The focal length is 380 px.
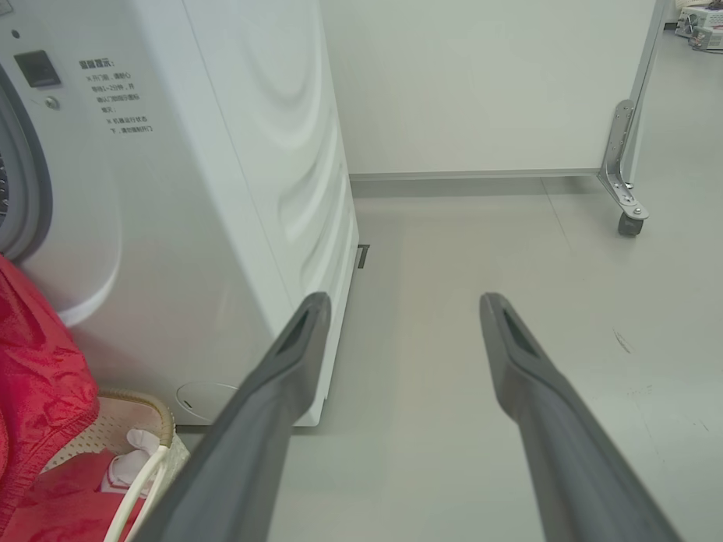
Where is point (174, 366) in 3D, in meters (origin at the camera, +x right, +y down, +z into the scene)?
(-0.203, 0.105, 0.431)

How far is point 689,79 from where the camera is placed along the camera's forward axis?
150.6cm

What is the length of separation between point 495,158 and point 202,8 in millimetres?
739

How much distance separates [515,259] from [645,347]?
0.910ft

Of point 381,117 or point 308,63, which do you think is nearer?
point 308,63

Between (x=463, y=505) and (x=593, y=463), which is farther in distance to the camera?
(x=463, y=505)

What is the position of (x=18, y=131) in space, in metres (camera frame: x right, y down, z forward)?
(-0.244, -0.099, 0.279)

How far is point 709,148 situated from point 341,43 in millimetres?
1106

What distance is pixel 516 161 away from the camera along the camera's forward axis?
0.864 m

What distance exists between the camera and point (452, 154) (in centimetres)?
87.6

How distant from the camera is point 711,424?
462 mm

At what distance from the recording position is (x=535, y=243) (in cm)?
79.6

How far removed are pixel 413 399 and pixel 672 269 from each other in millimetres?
574

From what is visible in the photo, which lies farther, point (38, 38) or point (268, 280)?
point (268, 280)

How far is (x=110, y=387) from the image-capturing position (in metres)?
0.470

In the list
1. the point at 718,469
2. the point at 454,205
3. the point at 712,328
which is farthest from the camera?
the point at 454,205

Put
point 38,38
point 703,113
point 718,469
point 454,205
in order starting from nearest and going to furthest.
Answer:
1. point 38,38
2. point 718,469
3. point 454,205
4. point 703,113

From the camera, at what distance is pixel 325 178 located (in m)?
0.571

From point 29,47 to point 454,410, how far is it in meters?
0.557

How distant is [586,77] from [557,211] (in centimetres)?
29.2

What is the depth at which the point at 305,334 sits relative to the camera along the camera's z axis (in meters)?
0.090

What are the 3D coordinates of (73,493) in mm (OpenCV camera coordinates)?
(-305, 236, 415)

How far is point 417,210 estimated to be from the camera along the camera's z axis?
94.1cm
